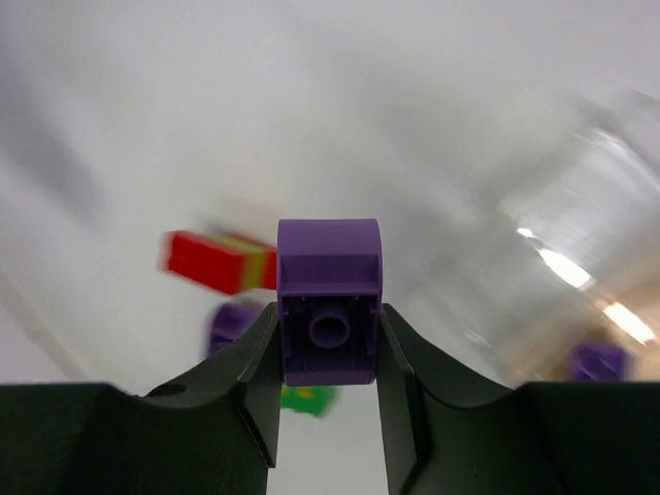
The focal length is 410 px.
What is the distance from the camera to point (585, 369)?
0.239 m

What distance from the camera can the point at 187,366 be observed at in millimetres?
382

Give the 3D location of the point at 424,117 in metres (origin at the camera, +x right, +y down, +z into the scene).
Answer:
(0.060, -0.094, 0.280)

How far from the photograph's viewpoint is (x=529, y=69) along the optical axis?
254 millimetres

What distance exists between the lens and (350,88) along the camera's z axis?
0.970 feet

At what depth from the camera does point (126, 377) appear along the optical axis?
16.21 inches

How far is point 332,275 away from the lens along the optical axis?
0.128 meters

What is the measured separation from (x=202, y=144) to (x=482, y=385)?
32.8 centimetres

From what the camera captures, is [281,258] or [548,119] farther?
[548,119]

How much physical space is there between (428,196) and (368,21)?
13.1 centimetres

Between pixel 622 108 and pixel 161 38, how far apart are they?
35.5cm

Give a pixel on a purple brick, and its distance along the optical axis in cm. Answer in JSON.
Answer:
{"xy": [330, 294], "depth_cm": 12.5}

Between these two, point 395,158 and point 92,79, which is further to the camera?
point 92,79

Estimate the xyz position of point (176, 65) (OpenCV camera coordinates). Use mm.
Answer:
(-138, -161, 346)

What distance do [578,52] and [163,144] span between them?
12.77 inches

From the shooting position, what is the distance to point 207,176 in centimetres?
34.8

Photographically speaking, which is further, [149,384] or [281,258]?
[149,384]

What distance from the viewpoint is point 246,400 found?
7.6cm
